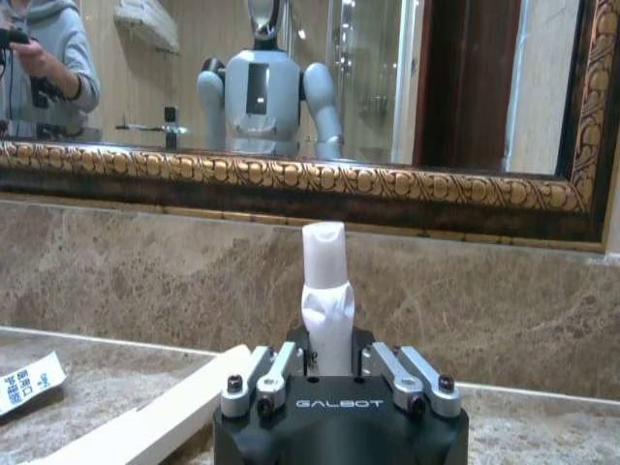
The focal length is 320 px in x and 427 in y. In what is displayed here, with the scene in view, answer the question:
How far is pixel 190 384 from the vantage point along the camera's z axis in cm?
24.8

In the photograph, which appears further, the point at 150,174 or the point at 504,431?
the point at 150,174

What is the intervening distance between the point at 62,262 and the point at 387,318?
0.391 meters

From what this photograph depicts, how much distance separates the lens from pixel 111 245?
37.5 cm

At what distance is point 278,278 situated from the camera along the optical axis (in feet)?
1.186

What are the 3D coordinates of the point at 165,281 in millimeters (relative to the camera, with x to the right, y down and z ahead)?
(-174, 38, 373)

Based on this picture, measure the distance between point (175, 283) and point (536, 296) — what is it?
0.404m

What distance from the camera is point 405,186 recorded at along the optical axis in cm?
32.6

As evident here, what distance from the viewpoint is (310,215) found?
351 mm

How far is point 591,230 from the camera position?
33.0 centimetres

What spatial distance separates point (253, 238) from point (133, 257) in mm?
147

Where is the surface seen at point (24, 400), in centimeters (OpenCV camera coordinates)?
(-25.4, 10.7, 27.8)

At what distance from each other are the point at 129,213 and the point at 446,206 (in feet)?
1.173

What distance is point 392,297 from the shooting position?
353 millimetres

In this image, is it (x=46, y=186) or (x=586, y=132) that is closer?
(x=586, y=132)

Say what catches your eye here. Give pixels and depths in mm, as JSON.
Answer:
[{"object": "bottle", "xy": [324, 281], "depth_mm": 208}]

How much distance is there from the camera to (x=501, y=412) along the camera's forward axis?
31.4cm
